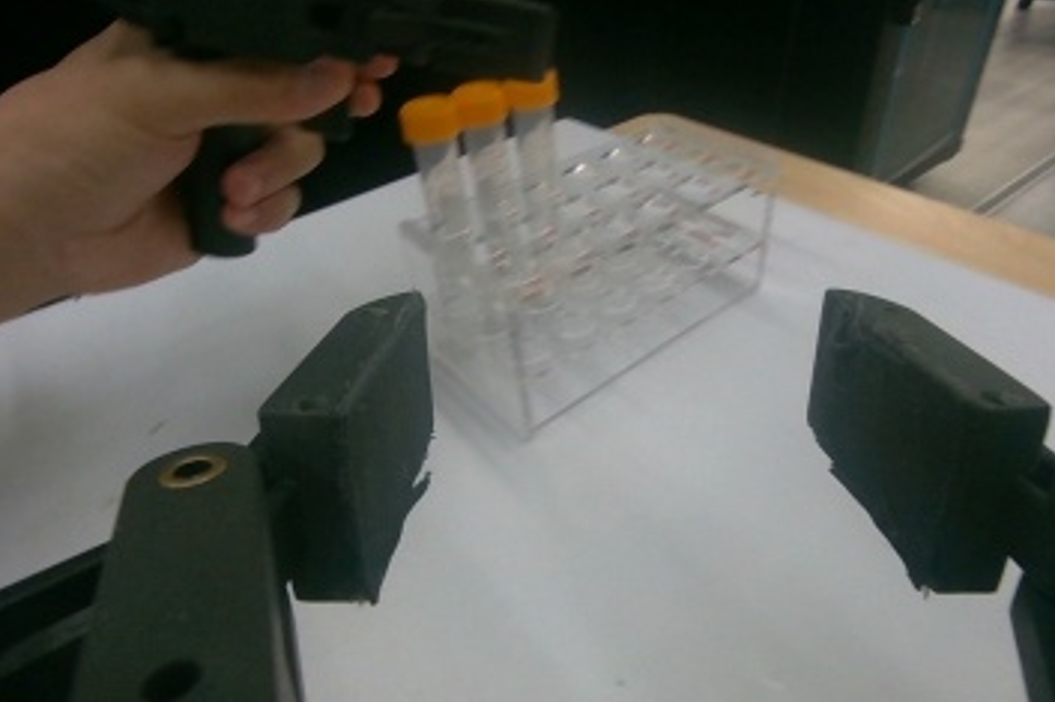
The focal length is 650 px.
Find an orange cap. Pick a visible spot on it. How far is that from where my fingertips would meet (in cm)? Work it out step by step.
Where the fingertips would meet: pixel (627, 381), depth ≈ 11.2 cm
Orange cap: pixel (428, 115), depth ≈ 23.8 cm
Forward = object depth − fingertip depth = 23.8 − 11.2 = 12.6 cm
Right of the fingertips ≈ -6.3 cm
Down from the fingertips ≈ -9.0 cm
Distance = √(forward² + right² + down²) = √(12.6² + (-6.3)² + (-9.0)²) = 16.7 cm
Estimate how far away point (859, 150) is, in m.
1.428
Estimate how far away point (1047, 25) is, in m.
2.985
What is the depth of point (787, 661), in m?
0.195
